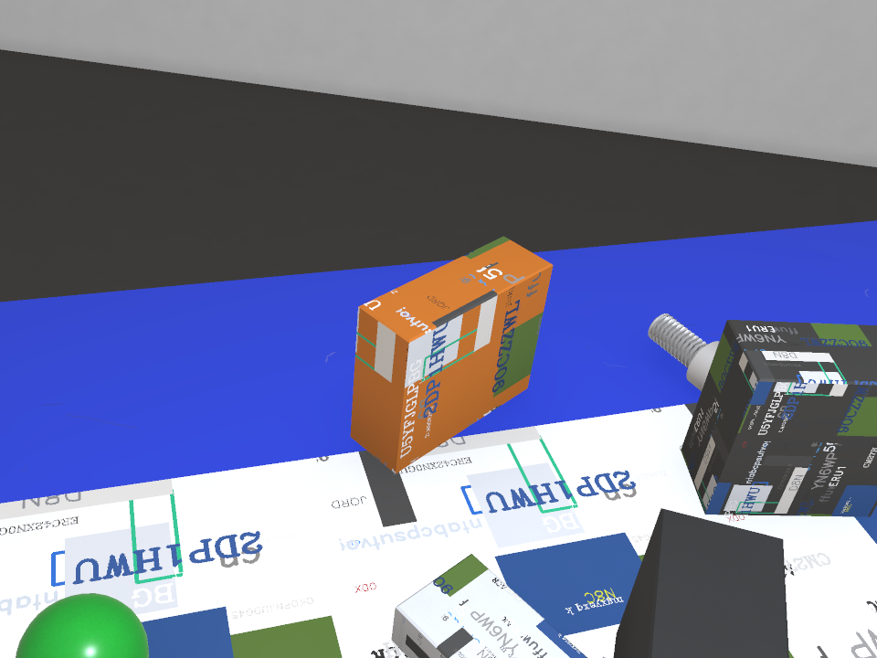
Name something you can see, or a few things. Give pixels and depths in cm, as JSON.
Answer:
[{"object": "bolt", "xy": [684, 347], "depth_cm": 47.1}]

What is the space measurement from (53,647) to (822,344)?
299mm

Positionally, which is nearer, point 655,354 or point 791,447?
point 791,447

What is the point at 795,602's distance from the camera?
0.373 metres

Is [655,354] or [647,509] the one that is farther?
[655,354]

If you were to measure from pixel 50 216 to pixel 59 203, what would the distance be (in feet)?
0.183

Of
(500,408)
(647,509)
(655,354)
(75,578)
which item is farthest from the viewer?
(655,354)

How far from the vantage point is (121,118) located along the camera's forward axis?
96.96 inches

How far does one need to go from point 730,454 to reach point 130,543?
238 mm

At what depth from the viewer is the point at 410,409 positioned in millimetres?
387

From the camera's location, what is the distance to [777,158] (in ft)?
8.746

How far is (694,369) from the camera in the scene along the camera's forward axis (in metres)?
0.460

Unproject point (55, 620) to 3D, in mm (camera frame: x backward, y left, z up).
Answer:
(-290, 117, -89)

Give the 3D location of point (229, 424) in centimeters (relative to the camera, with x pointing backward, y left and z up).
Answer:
(-42.1, 9.2, -4.2)

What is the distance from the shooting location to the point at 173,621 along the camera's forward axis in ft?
1.109

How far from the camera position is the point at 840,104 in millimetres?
2587

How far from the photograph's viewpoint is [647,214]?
233.8 cm

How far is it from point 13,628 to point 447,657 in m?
0.151
